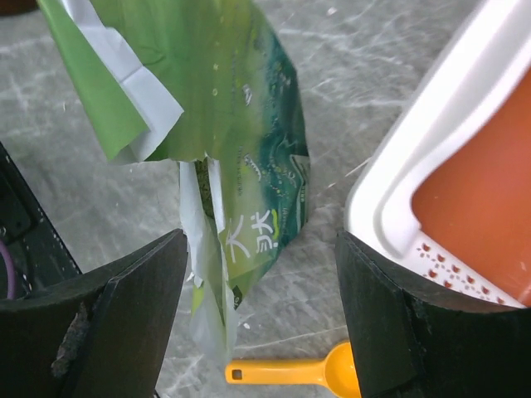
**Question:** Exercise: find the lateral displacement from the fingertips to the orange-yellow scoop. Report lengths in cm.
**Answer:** 7.4cm right

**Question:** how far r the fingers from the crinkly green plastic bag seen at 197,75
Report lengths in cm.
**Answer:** 8.4cm

